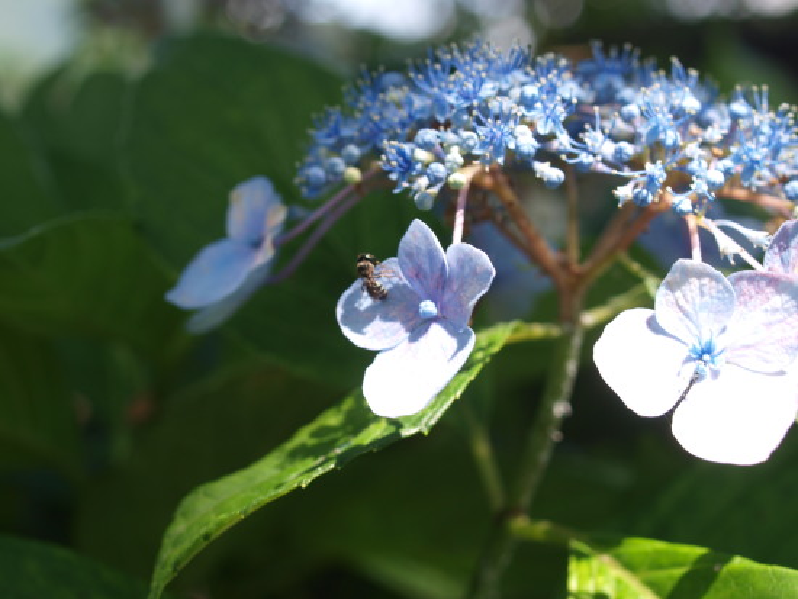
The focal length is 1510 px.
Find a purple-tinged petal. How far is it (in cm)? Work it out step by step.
Position in the image: (417, 369)
Edge pixels: (369, 406), (467, 328)
Size in pixels = sqrt((467 - 369)^2 + (406 - 328)^2) = 125 px
Physical size ≈ 1.7 cm
Distance from the camera = focal length * physical size / size in pixels = 1510 * 1.7 / 125 = 20.5 cm
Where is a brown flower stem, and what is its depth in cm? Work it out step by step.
Position in the image: (523, 224)
Edge pixels: (486, 171), (565, 286)
Size in pixels = sqrt((565 - 486)^2 + (286 - 171)^2) = 140 px
Physical size ≈ 2.1 cm
Distance from the camera = focal length * physical size / size in pixels = 1510 * 2.1 / 140 = 22.6 cm
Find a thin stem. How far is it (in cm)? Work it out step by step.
Position in the image: (530, 461)
Edge pixels: (480, 598), (579, 302)
Size in pixels = sqrt((579 - 480)^2 + (598 - 302)^2) = 312 px
Physical size ≈ 5.2 cm
Distance from the camera = focal length * physical size / size in pixels = 1510 * 5.2 / 312 = 25.2 cm
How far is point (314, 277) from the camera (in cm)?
27.7
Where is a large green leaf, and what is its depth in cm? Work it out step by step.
Position in the image: (232, 145)
Edge pixels: (174, 41), (354, 380)
Size in pixels = sqrt((354 - 174)^2 + (380 - 41)^2) = 384 px
Physical size ≈ 7.3 cm
Distance from the camera = focal length * physical size / size in pixels = 1510 * 7.3 / 384 = 28.7 cm
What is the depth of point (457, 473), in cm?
32.6
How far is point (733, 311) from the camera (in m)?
0.203
